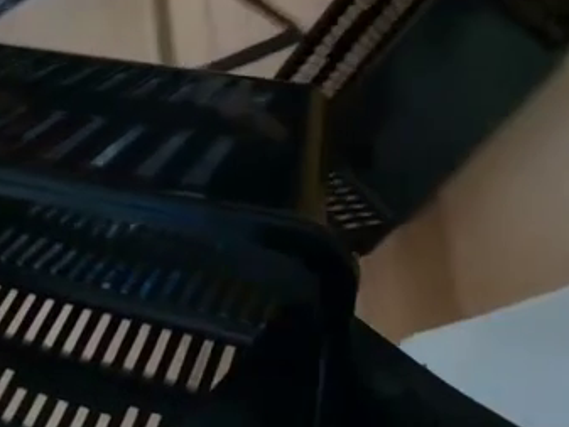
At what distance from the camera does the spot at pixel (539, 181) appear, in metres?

0.290m

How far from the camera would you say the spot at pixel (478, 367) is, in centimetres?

29.6cm

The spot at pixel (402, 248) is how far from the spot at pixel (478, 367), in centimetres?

7.7cm

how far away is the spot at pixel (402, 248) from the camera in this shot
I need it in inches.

12.7in

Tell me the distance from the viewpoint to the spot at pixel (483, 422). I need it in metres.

0.061m

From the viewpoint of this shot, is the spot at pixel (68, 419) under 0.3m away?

Yes

